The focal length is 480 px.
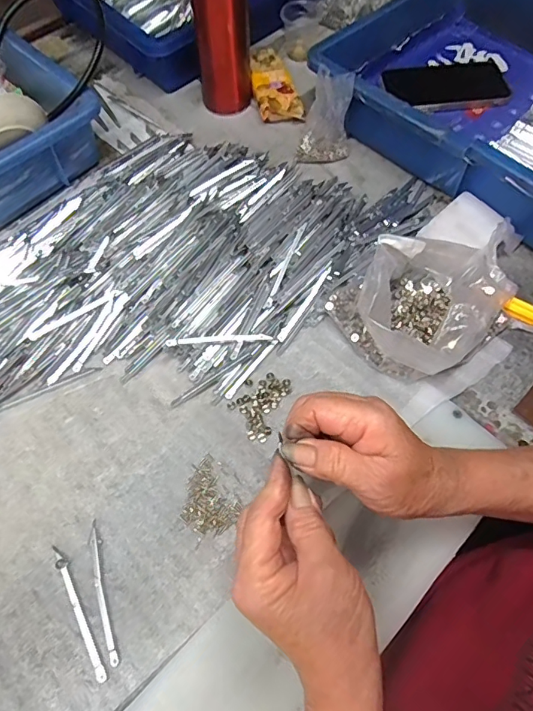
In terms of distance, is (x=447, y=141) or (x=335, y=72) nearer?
(x=447, y=141)

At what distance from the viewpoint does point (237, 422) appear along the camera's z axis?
0.394 metres

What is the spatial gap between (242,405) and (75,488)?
0.146 metres

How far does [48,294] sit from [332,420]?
0.276 metres

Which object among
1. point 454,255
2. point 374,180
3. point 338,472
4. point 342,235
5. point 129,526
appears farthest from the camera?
point 374,180

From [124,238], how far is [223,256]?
9.2 centimetres

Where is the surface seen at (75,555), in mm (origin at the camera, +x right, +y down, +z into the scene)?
(-139, 146, 351)

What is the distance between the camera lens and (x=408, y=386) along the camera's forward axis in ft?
1.313

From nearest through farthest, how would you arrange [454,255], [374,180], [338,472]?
[338,472], [454,255], [374,180]

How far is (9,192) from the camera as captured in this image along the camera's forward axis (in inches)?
19.32

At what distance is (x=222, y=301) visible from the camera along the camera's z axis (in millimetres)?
421

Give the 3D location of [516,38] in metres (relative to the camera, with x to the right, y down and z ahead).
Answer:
(0.307, -0.389, 0.588)

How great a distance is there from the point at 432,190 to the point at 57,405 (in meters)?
0.423

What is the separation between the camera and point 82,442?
0.391 m

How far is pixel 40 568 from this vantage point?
0.347 metres

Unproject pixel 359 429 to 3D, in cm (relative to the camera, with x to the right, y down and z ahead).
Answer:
(5.2, 4.1, 26.8)

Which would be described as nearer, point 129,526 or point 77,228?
point 129,526

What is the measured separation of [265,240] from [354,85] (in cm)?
18.7

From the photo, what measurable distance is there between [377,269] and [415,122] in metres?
0.174

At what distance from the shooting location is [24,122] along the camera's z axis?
438 millimetres

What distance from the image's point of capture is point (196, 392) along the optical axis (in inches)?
15.98

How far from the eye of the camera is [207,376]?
0.410 meters
